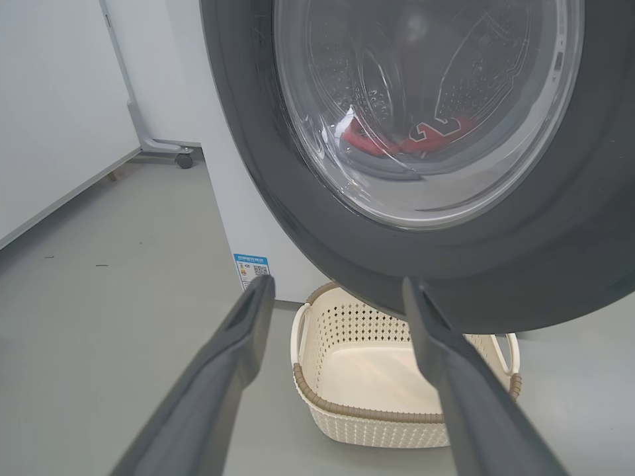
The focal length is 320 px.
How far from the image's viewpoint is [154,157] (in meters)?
1.35

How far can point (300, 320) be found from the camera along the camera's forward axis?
441 millimetres

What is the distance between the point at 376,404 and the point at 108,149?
1.14 metres

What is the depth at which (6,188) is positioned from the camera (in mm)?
812

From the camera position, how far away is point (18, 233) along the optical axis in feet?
2.77

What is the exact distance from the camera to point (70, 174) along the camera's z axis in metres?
0.98

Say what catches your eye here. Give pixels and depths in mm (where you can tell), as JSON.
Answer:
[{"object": "blue label", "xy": [251, 267]}, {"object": "washing machine", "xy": [253, 212], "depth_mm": 550}, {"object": "clothes", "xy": [430, 135]}]

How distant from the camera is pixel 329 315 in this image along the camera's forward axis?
21.36 inches

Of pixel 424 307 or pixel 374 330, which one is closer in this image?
pixel 424 307

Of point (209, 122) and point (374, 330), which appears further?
point (374, 330)

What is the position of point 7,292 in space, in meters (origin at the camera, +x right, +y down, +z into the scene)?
(-0.720, 0.127, 0.772)

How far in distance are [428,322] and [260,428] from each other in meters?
0.50

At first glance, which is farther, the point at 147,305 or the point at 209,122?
the point at 147,305

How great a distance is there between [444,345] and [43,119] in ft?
3.80

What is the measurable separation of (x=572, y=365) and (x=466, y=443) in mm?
664

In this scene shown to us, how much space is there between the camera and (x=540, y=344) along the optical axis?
565 millimetres

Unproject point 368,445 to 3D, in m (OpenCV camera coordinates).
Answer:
(0.068, 0.283, 0.418)

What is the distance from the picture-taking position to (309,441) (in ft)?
1.52
